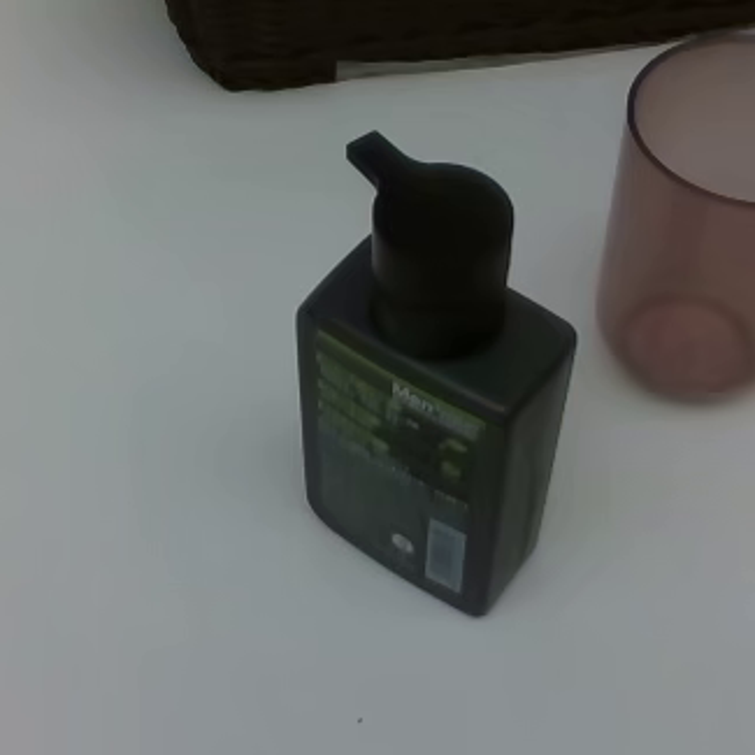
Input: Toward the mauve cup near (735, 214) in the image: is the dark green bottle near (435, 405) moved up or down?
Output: up
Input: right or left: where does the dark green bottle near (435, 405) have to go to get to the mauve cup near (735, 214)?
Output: right
